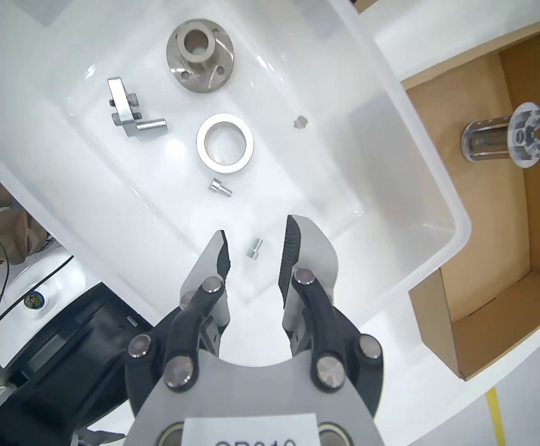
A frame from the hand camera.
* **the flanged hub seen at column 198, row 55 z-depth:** 16.1 centimetres
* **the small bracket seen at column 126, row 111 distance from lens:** 16.3 centimetres
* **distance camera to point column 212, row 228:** 21.3 centimetres
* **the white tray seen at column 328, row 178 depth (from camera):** 21.1 centimetres
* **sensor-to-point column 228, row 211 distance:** 21.1 centimetres
